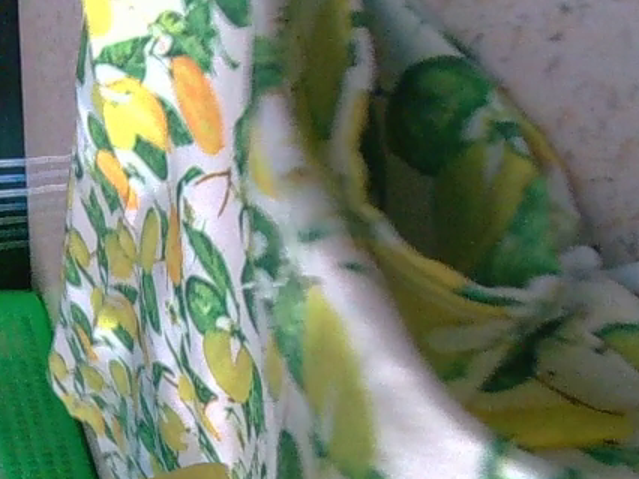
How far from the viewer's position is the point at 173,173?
0.523 ft

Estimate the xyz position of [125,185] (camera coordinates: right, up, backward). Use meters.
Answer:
(-0.061, 0.017, -0.190)

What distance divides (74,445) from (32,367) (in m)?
0.08

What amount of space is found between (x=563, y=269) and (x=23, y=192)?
54.7 cm

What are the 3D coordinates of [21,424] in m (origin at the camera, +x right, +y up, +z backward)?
(-0.245, -0.152, -0.484)

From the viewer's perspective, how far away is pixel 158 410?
22.1 cm

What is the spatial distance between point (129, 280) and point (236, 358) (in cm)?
8.3

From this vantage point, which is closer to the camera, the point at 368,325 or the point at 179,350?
the point at 368,325

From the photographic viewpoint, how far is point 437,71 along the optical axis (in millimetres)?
88

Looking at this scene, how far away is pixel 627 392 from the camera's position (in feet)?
0.23

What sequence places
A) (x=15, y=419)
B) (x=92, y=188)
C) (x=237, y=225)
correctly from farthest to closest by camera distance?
(x=15, y=419)
(x=92, y=188)
(x=237, y=225)

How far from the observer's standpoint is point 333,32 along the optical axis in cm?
9.1

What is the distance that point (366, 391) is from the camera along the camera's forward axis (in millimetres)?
71

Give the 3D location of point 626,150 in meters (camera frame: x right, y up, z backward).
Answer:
(0.038, 0.011, -0.072)

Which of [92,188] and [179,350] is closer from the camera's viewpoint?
[179,350]

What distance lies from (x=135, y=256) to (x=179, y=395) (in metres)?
0.05

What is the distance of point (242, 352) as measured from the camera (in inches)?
5.59

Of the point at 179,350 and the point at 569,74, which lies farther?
the point at 179,350

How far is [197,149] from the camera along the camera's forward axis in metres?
0.14

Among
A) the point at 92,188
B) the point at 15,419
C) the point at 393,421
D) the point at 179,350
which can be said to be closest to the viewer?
the point at 393,421

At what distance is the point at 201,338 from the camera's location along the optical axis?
0.539ft

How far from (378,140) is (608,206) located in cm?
3.6
